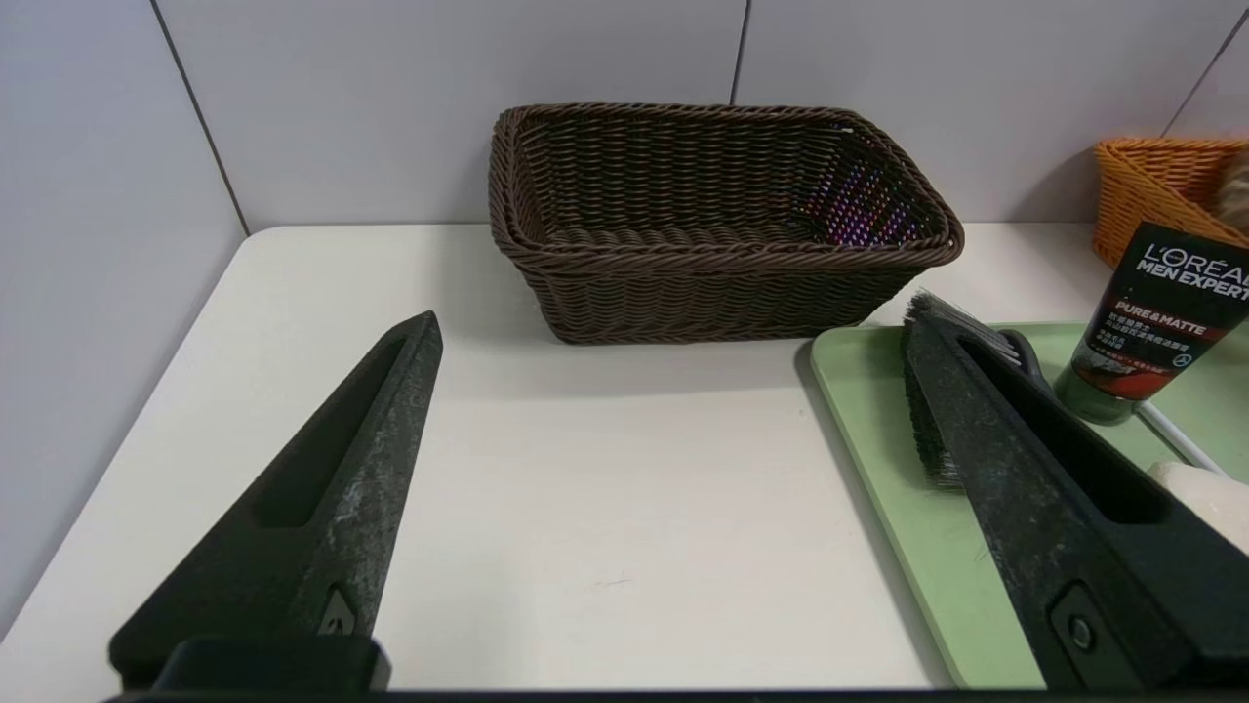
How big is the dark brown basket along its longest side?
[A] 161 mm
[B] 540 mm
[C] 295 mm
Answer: C
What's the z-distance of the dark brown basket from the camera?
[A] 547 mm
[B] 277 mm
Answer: A
